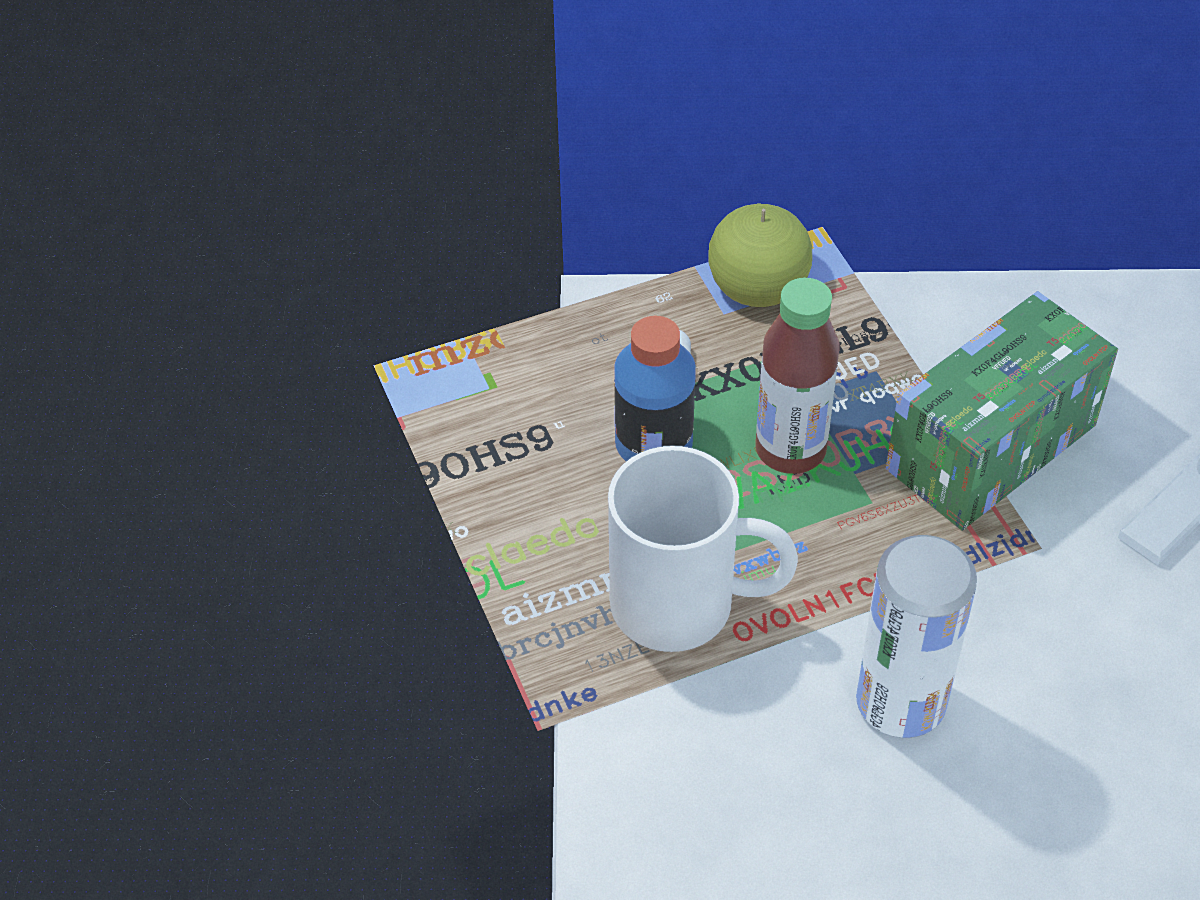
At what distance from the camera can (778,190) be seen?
1743 mm

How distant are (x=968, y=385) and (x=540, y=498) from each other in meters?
0.276

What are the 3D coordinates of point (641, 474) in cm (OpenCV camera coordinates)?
(2.4, 1.4, 114.1)

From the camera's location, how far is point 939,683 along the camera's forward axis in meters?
1.086

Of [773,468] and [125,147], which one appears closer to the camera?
[773,468]

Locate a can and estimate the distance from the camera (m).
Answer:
(914,635), 1.043 m

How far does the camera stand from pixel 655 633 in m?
1.156

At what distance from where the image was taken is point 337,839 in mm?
1813

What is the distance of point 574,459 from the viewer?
49.64 inches

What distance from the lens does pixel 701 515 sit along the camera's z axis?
3.844 feet

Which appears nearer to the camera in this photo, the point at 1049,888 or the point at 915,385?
the point at 1049,888

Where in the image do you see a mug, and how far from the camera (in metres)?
(681, 577), 1.108 metres

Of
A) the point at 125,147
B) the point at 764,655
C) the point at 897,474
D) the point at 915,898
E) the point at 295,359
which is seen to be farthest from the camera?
the point at 125,147

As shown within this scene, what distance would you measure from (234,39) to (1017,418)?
161.5 centimetres

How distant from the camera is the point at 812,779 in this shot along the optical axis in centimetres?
111.4

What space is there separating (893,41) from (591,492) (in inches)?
22.57

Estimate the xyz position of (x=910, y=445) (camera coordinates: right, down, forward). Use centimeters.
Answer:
(19.3, -0.3, 121.4)

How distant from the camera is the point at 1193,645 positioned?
116.7cm

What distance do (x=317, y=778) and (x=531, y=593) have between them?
730mm
